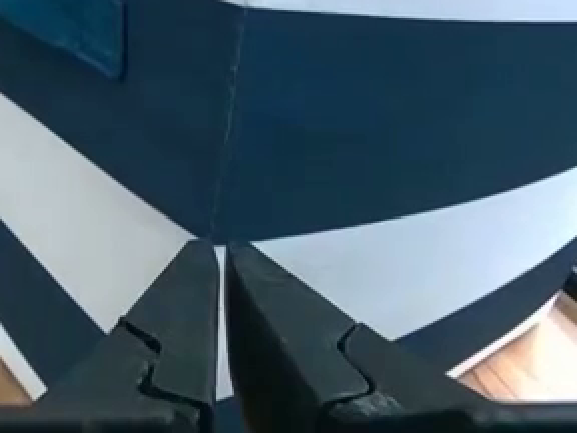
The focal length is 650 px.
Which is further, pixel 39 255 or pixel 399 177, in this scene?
pixel 39 255

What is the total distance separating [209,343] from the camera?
0.242ft

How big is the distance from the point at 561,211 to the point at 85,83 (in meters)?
0.24

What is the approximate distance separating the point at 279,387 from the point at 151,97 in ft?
0.38

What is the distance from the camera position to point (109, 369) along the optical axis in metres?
0.06

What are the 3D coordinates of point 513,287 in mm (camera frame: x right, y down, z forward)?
(113, 36, 365)

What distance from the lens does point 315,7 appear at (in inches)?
5.87

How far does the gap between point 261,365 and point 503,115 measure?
17.1 cm

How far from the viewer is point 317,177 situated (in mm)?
183

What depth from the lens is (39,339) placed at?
0.29m

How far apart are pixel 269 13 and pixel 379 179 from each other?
0.07 metres

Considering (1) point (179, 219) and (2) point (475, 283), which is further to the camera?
(2) point (475, 283)

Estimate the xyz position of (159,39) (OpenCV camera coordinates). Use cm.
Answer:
(-3.3, -4.6, 16.4)

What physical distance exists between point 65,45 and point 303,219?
8.9cm

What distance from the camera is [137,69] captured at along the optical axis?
0.572 ft

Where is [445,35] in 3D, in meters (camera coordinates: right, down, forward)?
(0.041, -0.049, 0.182)

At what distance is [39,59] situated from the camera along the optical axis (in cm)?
21.3

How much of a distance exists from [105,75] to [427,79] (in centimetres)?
9.2

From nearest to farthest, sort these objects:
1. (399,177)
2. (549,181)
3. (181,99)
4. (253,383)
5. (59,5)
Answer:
(253,383)
(181,99)
(59,5)
(399,177)
(549,181)

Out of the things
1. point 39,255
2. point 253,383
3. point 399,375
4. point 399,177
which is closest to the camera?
point 399,375

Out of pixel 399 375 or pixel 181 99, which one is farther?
pixel 181 99

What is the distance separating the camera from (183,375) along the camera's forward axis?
65 millimetres

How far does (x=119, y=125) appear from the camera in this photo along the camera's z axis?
7.45 inches
